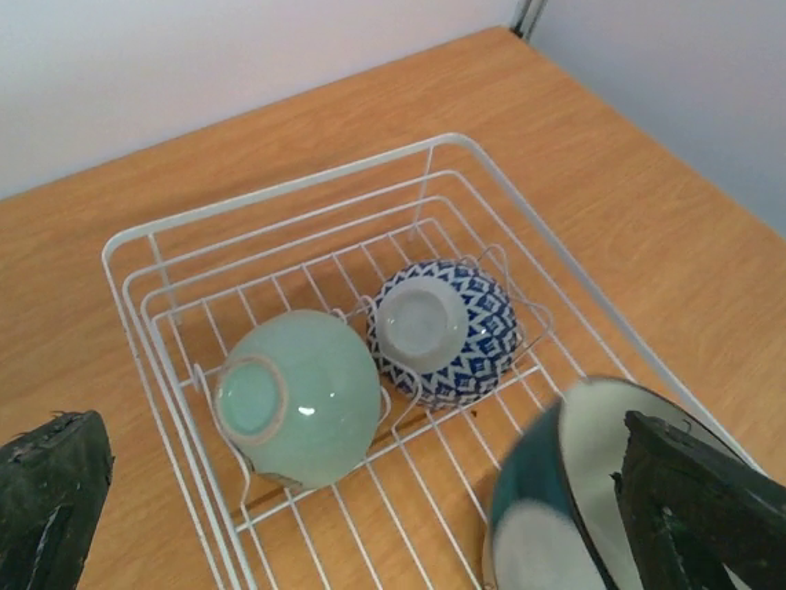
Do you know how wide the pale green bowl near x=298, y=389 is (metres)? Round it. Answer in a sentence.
I'd estimate 0.10 m.

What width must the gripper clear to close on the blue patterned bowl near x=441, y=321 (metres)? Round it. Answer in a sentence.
I'd estimate 0.11 m.

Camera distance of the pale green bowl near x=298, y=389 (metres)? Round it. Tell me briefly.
0.32 m.

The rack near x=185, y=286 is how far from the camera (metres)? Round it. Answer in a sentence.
The depth is 0.47 m.

